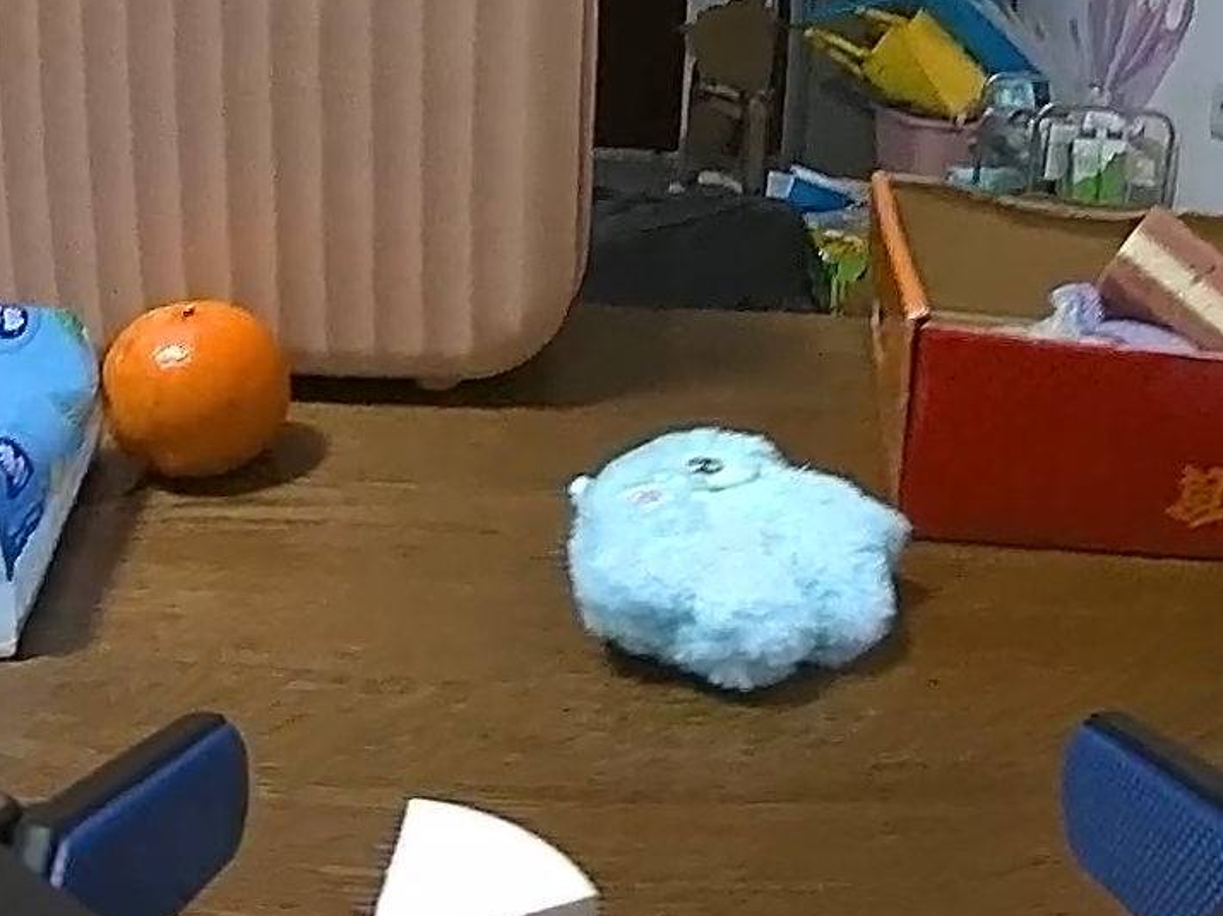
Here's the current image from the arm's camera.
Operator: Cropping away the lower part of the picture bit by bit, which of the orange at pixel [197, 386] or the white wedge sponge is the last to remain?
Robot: the orange
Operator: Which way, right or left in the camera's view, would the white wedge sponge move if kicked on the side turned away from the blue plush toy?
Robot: right
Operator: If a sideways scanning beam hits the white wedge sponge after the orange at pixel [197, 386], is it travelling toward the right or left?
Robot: right
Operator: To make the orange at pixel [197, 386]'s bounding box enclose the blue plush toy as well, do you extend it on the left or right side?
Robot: right
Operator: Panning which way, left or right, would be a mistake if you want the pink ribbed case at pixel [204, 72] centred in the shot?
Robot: right
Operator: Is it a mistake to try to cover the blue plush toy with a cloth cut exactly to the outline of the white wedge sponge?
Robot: yes
